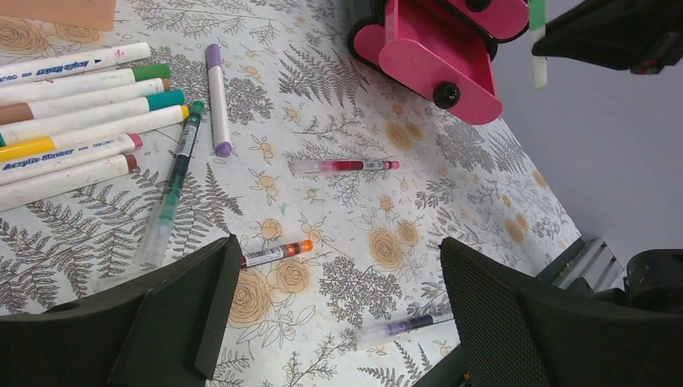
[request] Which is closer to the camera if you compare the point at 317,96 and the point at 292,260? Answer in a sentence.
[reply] Weighing the point at 317,96 against the point at 292,260 for camera distance, the nearer is the point at 292,260.
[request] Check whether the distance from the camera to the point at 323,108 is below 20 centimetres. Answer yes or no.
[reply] no
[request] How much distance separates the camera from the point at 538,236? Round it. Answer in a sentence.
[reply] The point at 538,236 sits 53 centimetres from the camera.
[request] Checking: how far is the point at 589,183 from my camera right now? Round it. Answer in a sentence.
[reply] The camera's distance to the point at 589,183 comes out to 68 centimetres.
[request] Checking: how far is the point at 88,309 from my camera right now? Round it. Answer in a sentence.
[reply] Measured from the camera, the point at 88,309 is 7 centimetres away.
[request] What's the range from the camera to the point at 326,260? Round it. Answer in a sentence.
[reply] The range from the camera to the point at 326,260 is 29 centimetres.
